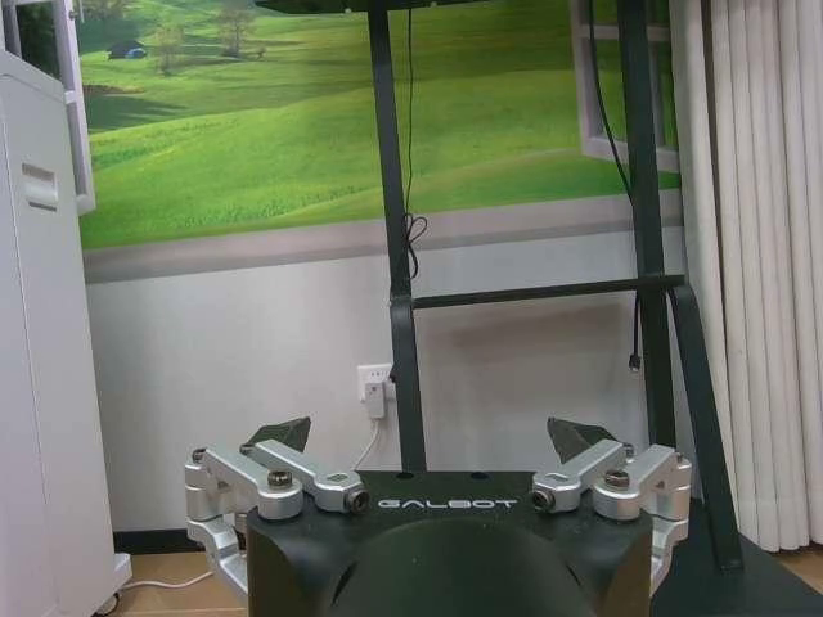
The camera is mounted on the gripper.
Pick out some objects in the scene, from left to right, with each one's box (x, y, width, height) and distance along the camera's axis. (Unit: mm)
white cabinet: [0, 51, 130, 566]; 854 mm
white wall socket: [357, 364, 36, 38]; 1194 mm
white power adapter: [364, 380, 23, 40]; 1167 mm
black metal stand: [368, 0, 374, 569]; 875 mm
black cable: [404, 8, 24, 271]; 1181 mm
beige curtain: [670, 0, 153, 550]; 974 mm

